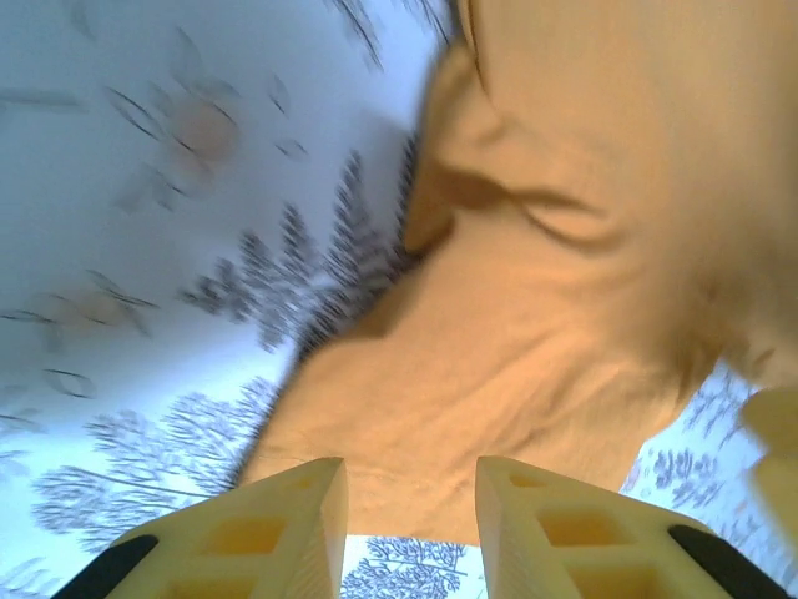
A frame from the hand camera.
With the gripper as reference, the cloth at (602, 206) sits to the right.
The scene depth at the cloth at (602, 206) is 17.6 cm.
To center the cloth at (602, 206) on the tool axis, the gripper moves 7.1 cm right and 2.6 cm up.
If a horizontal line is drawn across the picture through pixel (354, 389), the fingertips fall below it.
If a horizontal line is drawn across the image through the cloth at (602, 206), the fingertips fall below it.
